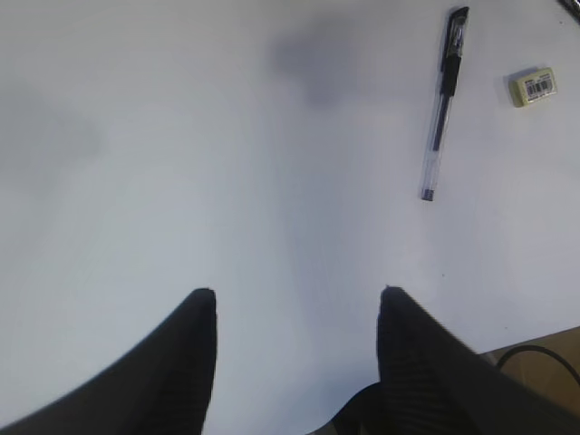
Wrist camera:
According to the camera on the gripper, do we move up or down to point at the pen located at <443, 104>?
up
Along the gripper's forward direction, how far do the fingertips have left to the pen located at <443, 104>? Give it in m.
0.257 m
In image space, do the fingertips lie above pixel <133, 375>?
yes
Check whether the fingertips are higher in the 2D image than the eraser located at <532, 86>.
no
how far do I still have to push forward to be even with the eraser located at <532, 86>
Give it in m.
0.267 m
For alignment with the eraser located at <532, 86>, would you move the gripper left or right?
right
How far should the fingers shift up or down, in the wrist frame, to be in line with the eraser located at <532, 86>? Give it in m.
up by 0.031 m
